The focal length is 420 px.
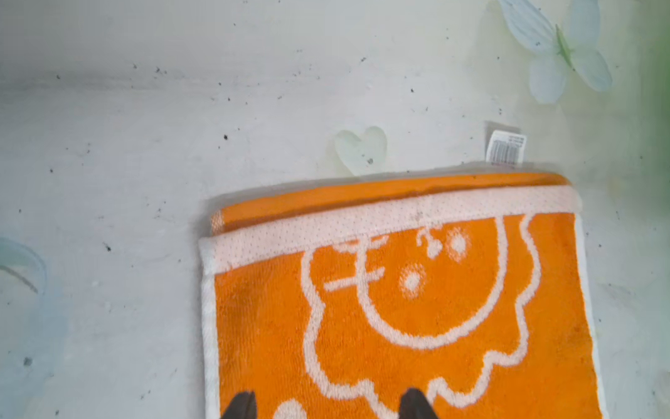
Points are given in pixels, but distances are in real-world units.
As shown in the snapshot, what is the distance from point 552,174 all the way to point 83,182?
0.282m

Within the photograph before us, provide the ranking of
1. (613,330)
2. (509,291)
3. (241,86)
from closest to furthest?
(241,86) < (509,291) < (613,330)

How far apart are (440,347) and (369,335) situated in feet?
0.150

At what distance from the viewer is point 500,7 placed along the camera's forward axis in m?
0.288

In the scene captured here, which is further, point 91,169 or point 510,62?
point 510,62

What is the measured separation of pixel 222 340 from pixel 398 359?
9.6 cm

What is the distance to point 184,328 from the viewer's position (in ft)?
0.662

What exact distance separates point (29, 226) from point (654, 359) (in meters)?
0.406

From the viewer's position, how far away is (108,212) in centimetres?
19.0

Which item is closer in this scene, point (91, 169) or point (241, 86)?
point (91, 169)

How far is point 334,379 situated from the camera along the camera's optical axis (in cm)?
22.4

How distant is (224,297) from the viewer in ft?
0.669

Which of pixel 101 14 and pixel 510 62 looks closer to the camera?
pixel 101 14

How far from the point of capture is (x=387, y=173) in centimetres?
24.8

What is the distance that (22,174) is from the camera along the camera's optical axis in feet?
0.585

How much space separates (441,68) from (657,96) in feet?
0.703

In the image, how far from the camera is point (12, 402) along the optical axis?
175 millimetres

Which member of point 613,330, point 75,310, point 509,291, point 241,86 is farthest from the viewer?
point 613,330

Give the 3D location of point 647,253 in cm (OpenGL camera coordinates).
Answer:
(23.9, -3.0, -33.0)

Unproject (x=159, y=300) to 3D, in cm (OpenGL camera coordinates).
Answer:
(-8.1, -3.9, -19.8)

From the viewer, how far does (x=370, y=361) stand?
232 millimetres

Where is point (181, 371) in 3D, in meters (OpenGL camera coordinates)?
(-0.071, -0.069, -0.201)

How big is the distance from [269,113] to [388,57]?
3.26 inches
